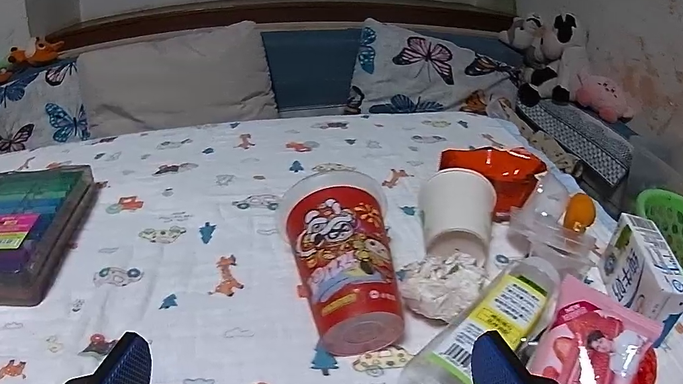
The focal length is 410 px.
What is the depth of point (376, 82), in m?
1.245
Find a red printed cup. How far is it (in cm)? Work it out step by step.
Location: (329, 215)
Edges: (324, 173), (361, 352)
Apparent size = √((361 − 324)² + (352 − 173)²) = 183 px
Physical size ≈ 13.2 cm
Depth = focal length × physical size ÷ apparent size = 410 × 13.2 ÷ 183 = 29.6 cm
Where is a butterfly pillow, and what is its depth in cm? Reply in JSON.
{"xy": [403, 69], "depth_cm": 122.7}
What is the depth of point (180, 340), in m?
0.287
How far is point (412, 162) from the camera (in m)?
0.523
